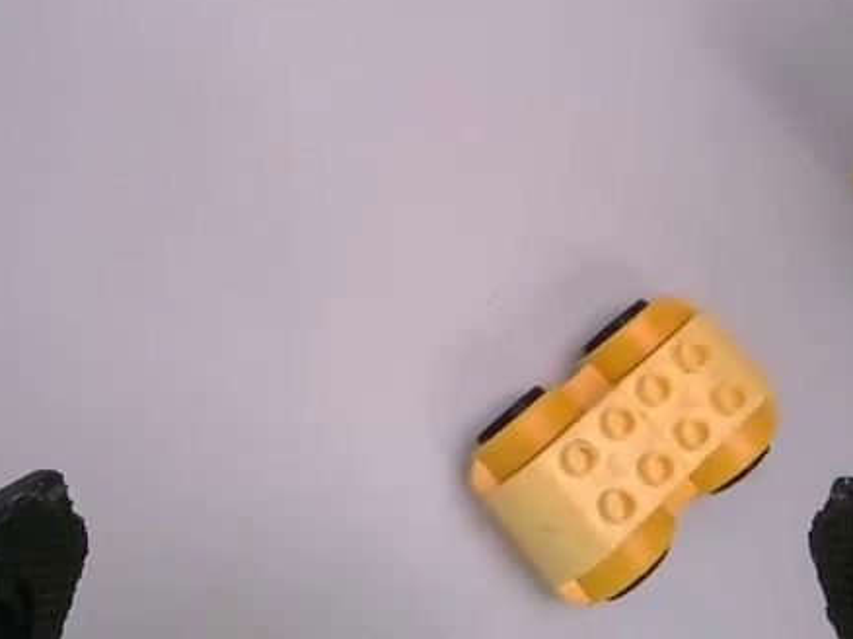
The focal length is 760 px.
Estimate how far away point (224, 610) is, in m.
0.219
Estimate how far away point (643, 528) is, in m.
0.211
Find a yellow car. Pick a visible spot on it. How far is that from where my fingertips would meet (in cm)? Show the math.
Where the fingertips would meet: pixel (445, 519), depth ≈ 9.5 cm
Yellow car: pixel (630, 441), depth ≈ 21.5 cm
Ahead = object depth - fingertip depth = 21.5 - 9.5 = 12.0 cm
Right of the fingertips ≈ 5.3 cm
Down from the fingertips ≈ 2.2 cm
Straight-line distance = √(ahead² + right² + down²) = √(12.0² + 5.3² + 2.2²) = 13.3 cm
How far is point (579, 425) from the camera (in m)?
0.215
